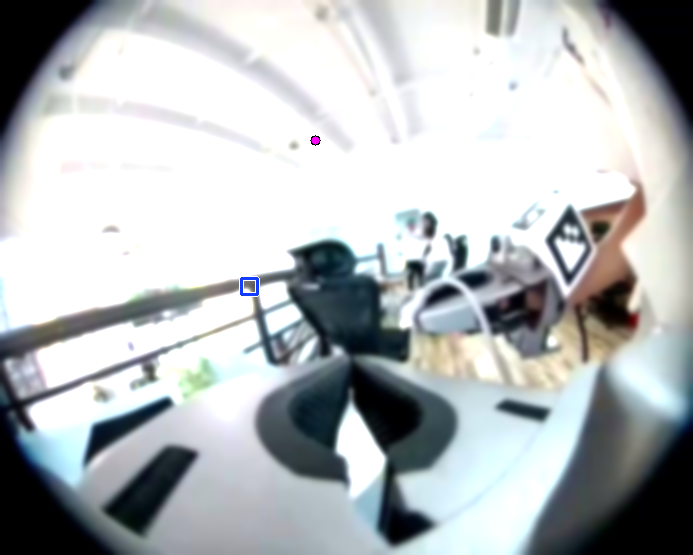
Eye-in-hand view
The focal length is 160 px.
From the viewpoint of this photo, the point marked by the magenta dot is 300 cm away.
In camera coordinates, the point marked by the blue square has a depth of 87 cm.
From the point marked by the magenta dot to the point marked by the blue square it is 373 cm.
